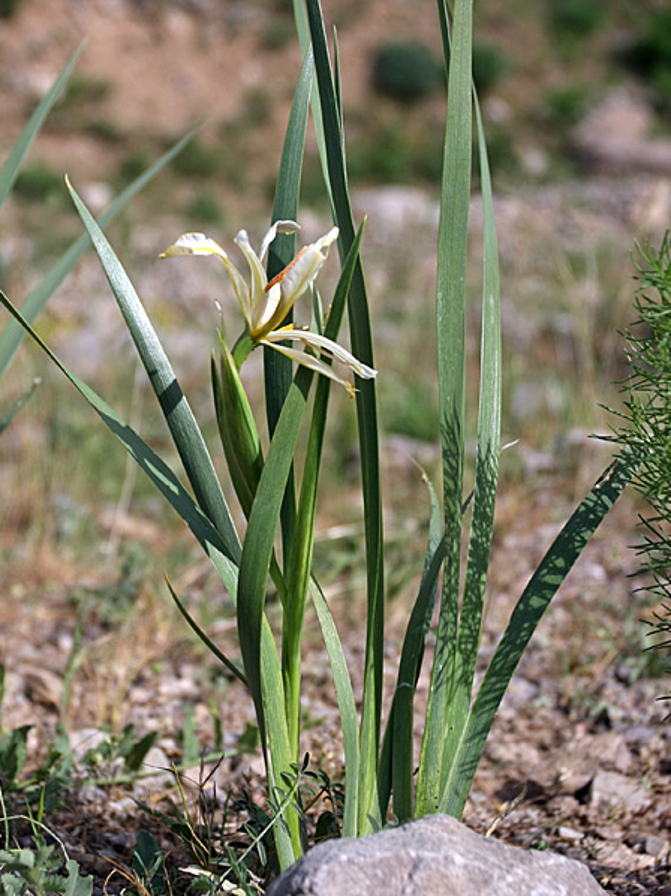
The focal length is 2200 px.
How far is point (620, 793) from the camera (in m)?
0.85
